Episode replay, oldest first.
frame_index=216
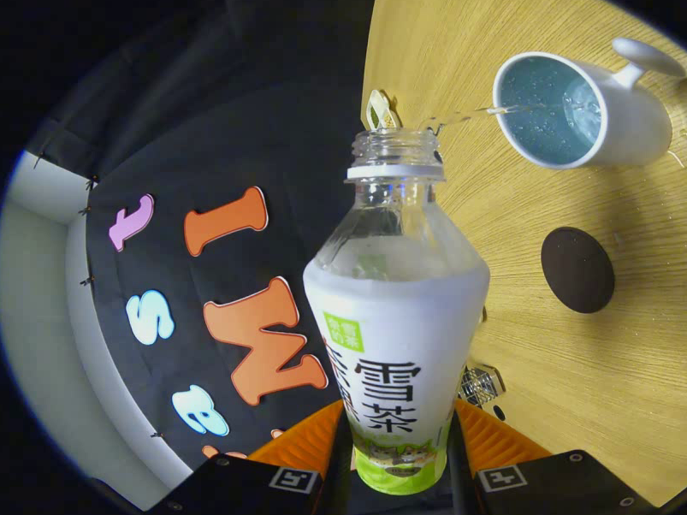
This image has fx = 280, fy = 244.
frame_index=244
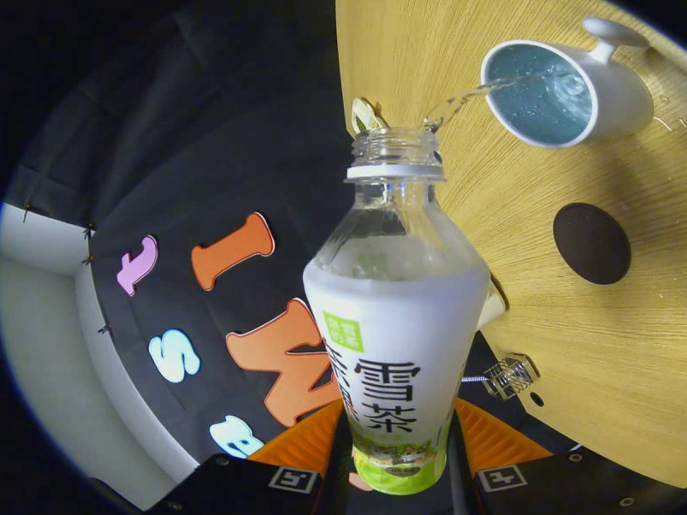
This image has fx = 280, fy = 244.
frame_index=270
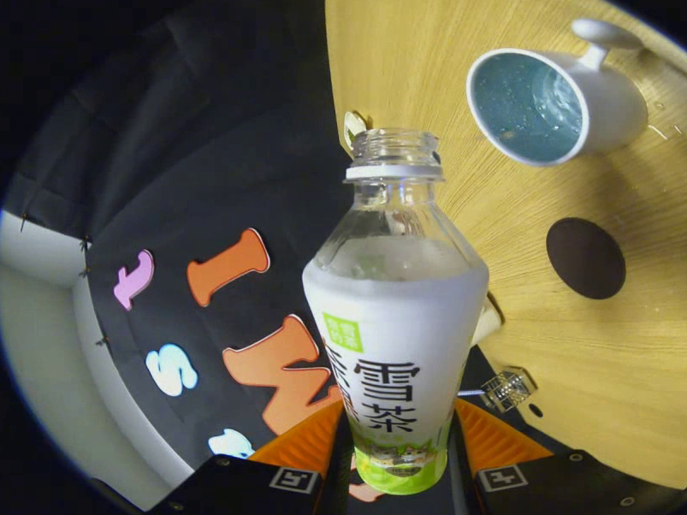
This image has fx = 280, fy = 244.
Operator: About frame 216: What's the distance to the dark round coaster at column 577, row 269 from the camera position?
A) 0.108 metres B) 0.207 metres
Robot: B
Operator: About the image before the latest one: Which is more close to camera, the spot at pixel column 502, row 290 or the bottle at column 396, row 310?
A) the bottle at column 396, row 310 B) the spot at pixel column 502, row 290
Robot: A
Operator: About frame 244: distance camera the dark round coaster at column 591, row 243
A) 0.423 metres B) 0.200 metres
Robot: B
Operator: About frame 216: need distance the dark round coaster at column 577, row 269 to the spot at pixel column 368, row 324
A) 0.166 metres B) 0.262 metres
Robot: B
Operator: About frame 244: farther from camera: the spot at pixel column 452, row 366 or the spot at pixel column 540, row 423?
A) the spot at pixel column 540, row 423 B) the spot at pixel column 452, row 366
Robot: A
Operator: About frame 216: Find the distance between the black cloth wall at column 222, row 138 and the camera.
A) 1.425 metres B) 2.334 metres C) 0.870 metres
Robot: C
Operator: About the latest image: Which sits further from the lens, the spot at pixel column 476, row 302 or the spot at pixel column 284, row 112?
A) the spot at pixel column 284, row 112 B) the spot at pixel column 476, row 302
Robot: A
